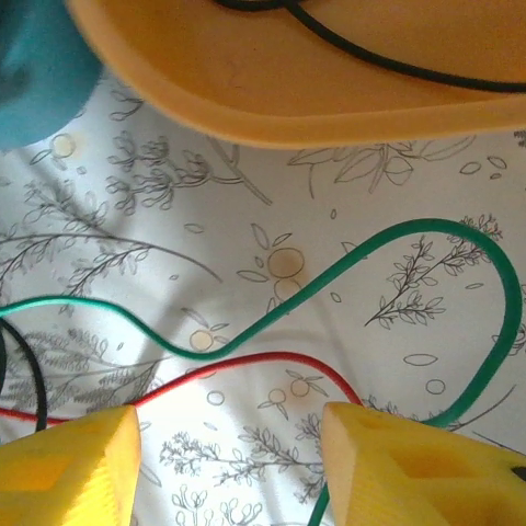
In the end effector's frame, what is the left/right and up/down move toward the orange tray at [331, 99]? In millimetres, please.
Right 35 millimetres, up 61 millimetres
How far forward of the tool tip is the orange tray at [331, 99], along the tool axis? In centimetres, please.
8.2 centimetres
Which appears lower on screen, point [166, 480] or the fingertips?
Point [166, 480]
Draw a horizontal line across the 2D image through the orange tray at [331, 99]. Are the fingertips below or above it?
Below
